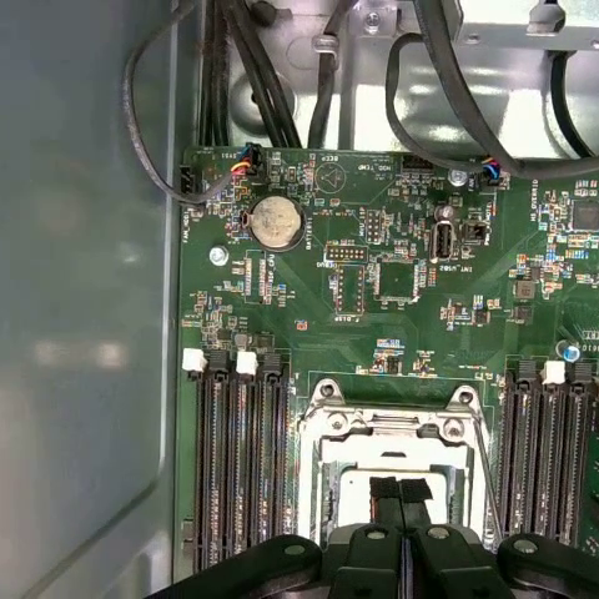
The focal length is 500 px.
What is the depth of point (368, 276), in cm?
19.9
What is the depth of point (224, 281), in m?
0.201
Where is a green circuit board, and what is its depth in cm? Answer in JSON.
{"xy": [382, 287], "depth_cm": 19.9}
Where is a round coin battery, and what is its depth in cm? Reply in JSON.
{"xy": [276, 224], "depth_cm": 19.3}
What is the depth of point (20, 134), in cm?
11.6
